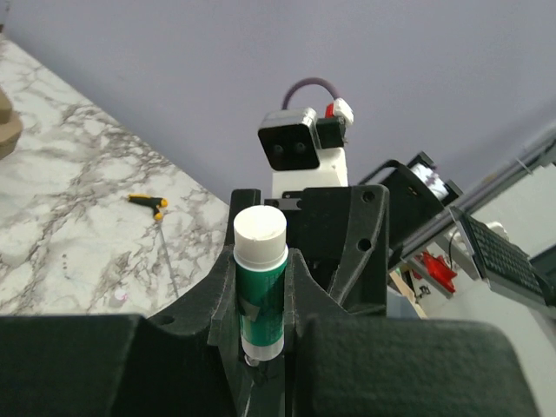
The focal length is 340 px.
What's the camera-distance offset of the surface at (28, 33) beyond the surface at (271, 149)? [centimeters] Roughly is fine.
50 centimeters
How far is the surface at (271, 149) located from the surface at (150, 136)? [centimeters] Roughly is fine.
66 centimeters
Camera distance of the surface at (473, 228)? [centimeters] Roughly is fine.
69 centimeters
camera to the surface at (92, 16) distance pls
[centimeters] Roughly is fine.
71 centimeters
